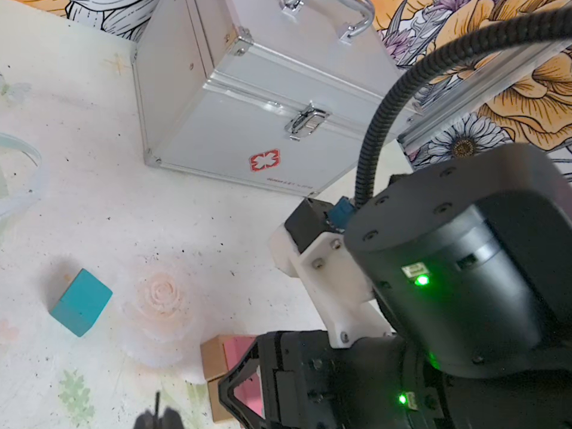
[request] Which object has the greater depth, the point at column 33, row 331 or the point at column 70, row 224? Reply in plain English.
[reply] The more distant is the point at column 70, row 224.
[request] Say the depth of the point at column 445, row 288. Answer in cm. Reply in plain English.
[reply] Depth: 16.1 cm.
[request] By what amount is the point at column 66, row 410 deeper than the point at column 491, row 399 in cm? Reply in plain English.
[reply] The point at column 66, row 410 sits 5.5 cm further back.
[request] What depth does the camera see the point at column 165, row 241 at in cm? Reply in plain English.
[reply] Looks like 37.3 cm.
